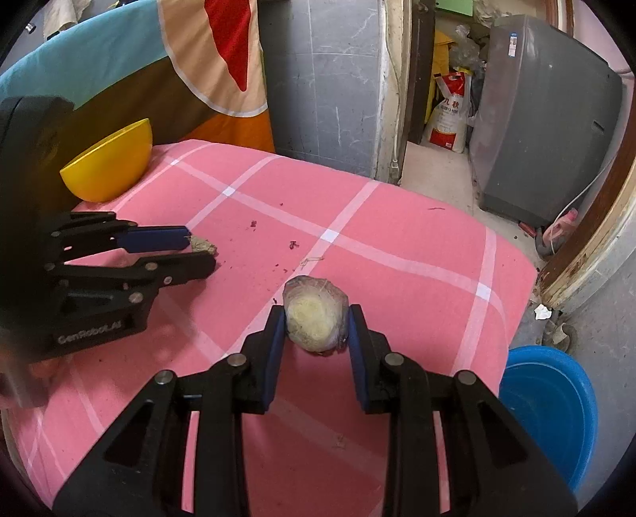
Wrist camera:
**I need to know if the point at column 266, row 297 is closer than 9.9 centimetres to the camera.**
No.

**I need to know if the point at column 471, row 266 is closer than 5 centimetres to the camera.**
No.

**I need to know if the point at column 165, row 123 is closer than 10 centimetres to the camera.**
No.

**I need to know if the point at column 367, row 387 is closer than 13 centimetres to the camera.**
Yes.

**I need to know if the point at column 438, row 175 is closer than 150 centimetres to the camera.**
Yes.

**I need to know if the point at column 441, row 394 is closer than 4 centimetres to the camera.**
No.

